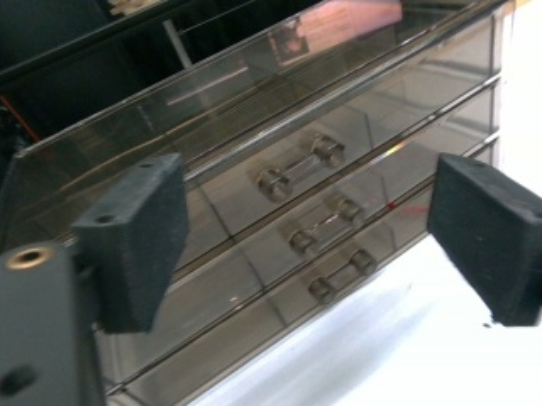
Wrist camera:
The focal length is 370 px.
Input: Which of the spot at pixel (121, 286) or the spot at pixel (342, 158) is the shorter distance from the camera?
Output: the spot at pixel (121, 286)
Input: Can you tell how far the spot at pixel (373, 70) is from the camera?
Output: 5.7 inches
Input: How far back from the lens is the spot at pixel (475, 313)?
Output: 6.4 inches
